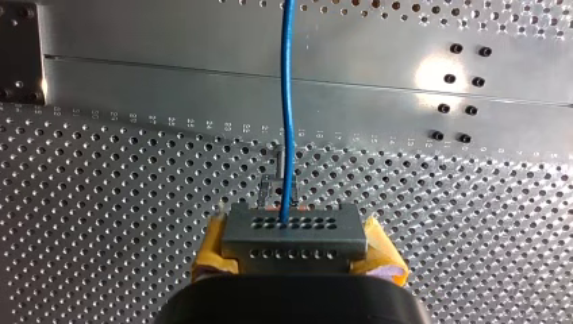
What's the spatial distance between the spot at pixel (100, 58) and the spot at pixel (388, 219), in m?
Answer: 0.356
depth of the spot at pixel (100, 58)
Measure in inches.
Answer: 16.3
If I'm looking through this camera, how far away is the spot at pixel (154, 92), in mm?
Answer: 426
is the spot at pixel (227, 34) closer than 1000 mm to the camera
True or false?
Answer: True.
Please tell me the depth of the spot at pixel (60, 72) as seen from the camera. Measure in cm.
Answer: 41.8
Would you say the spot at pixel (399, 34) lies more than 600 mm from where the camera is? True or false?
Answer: False.
